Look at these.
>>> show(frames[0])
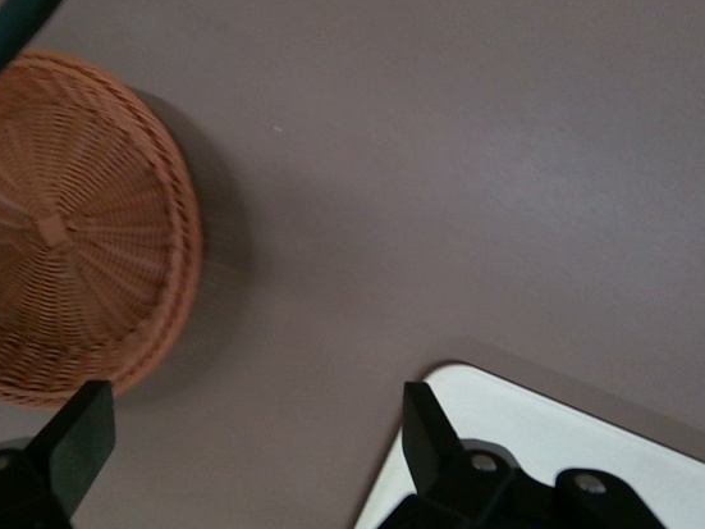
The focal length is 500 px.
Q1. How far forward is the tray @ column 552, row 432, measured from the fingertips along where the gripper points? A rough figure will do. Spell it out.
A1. Twenty-one centimetres.

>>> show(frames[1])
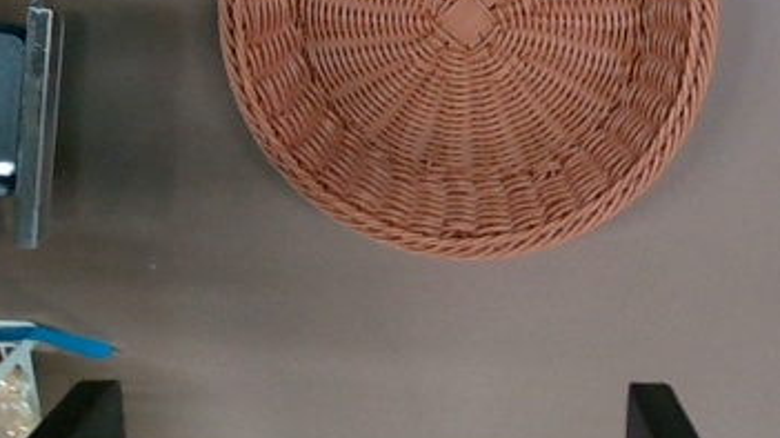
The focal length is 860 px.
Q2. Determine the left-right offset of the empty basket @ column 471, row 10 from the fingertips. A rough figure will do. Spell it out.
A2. Three centimetres right.

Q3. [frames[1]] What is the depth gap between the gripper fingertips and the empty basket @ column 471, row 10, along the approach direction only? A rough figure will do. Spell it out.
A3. Thirty-nine centimetres.

